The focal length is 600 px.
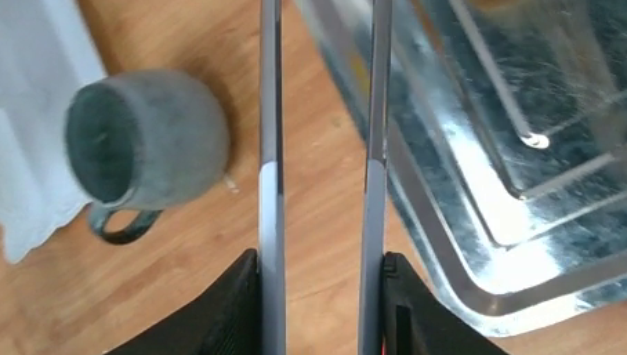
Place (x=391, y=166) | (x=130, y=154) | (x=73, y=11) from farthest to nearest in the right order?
(x=73, y=11)
(x=130, y=154)
(x=391, y=166)

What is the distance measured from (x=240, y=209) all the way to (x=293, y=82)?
10.6cm

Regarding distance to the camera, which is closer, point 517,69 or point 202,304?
point 202,304

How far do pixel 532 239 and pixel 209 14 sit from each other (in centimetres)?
27.2

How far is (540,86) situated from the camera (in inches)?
11.86

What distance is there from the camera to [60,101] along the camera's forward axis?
55.4 centimetres

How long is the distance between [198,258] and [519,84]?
287mm

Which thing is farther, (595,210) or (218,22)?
(218,22)

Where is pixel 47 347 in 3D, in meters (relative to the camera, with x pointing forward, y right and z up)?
(0.644, -0.281, -0.181)

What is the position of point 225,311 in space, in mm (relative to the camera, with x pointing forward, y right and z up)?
(101, -15, -23)

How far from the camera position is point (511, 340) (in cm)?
33.0

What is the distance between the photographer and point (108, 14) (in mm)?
500

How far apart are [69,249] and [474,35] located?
446 millimetres

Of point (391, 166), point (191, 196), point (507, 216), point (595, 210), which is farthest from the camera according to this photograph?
point (191, 196)

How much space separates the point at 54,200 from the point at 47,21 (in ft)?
0.536

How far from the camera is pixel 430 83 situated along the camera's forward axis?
0.337 metres

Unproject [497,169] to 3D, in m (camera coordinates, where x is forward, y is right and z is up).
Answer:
(0.320, 0.102, 0.004)

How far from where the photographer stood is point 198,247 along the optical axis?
0.478m

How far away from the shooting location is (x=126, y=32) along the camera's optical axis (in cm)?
48.9

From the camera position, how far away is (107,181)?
41.8cm

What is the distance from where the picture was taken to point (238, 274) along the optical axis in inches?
4.88

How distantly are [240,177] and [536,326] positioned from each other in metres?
0.229

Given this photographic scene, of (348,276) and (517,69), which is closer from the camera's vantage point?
(517,69)
